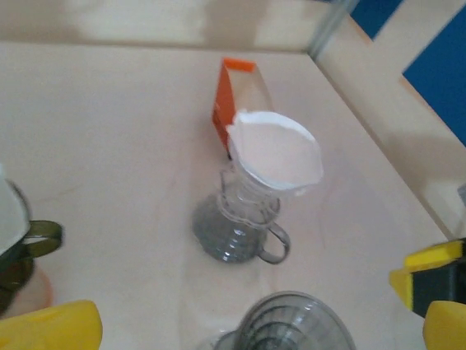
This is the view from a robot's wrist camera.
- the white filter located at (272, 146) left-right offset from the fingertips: 1.2 centimeters right.
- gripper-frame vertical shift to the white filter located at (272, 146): 2.5 centimeters down.
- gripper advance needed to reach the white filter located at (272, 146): 25.4 centimeters.
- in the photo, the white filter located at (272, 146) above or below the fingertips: Above.
